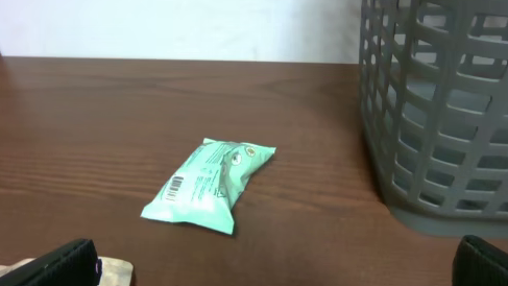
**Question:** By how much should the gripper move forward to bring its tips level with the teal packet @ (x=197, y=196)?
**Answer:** Roughly 17.1 centimeters ahead of the tips.

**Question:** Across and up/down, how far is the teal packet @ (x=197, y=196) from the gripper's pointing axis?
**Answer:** In the gripper's own frame, pointing the fingers straight at the teal packet @ (x=197, y=196) calls for a shift of 5.2 centimeters left and 10.1 centimeters down.

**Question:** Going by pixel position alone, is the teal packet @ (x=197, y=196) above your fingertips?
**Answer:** Yes.

